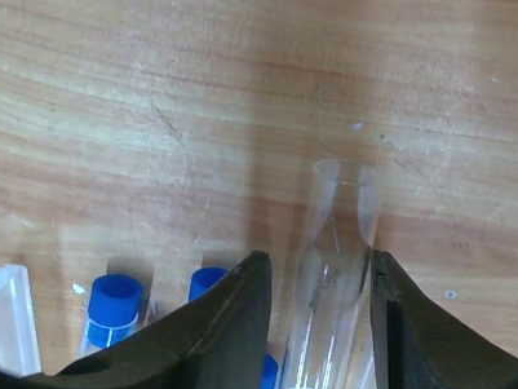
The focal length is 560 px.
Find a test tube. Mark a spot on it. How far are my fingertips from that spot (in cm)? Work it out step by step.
Where the fingertips would meet: pixel (320, 266), depth: about 14.9 cm
Test tube: pixel (345, 190), depth: about 14.5 cm
Ahead = object depth - fingertip depth = 14.5 - 14.9 = -0.4 cm
Right of the fingertips: about 0.7 cm
Down from the fingertips: about -2.0 cm
Distance = sqrt(ahead^2 + right^2 + down^2) = sqrt((-0.4)^2 + 0.7^2 + (-2.0)^2) = 2.2 cm
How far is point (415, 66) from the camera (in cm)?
13.4
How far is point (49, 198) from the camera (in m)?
0.14
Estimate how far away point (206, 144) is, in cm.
13.9
